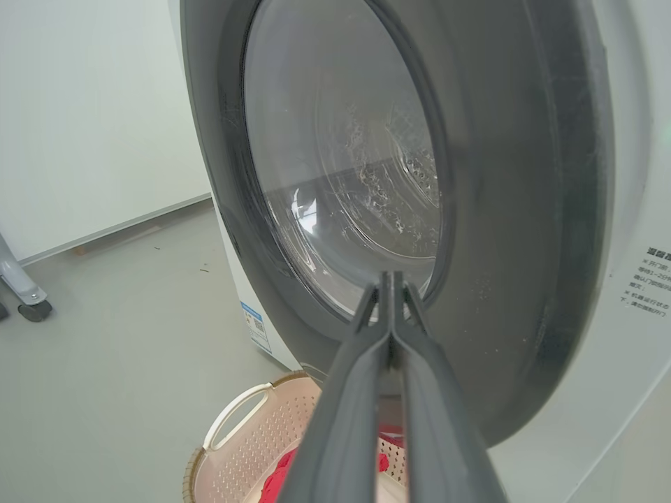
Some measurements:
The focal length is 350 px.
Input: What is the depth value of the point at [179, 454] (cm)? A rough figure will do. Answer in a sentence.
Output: Along the camera's viewing axis, the point at [179, 454] is 52 centimeters out.
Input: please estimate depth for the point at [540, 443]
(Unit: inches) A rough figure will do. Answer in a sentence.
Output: The camera sees the point at [540, 443] at a depth of 11 inches.
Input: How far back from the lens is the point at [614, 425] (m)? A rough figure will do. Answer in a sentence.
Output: Along the camera's viewing axis, the point at [614, 425] is 0.22 meters out.
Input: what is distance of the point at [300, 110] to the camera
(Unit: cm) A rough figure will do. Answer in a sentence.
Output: The point at [300, 110] has a depth from the camera of 36 centimeters.
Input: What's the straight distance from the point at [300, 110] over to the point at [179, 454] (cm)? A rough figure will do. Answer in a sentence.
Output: The distance separating the point at [300, 110] and the point at [179, 454] is roughly 51 centimeters.
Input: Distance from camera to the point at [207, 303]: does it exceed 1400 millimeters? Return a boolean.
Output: false
